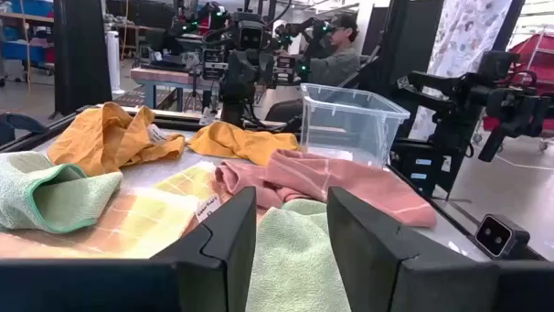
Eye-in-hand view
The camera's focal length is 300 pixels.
To get my fingers lined up with the sage-green towel at x=45, y=200, which way and how far do I move sideways?
[A] left: 10 inches [B] right: 10 inches
[A]
How far does the arm still need to advance before the fingertips are even with the sage-green towel at x=45, y=200?
[A] 2 inches [B] 8 inches [C] 5 inches [D] 3 inches
[B]
